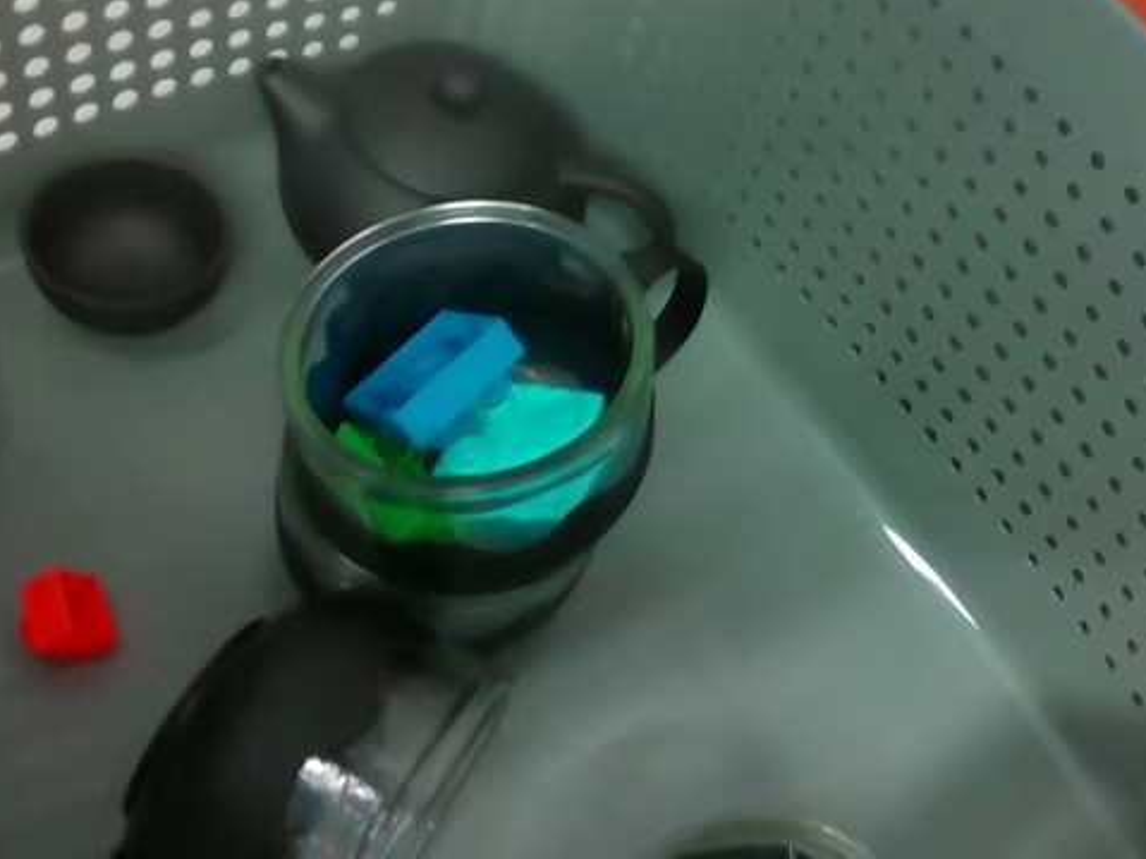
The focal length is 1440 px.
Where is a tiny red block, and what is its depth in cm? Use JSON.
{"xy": [68, 611], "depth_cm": 32.0}
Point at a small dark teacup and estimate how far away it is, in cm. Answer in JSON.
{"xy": [125, 240], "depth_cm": 37.3}
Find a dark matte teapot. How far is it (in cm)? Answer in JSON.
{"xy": [419, 142], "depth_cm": 36.8}
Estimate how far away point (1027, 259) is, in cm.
33.1
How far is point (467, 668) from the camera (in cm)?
28.5
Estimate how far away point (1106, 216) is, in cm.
30.9
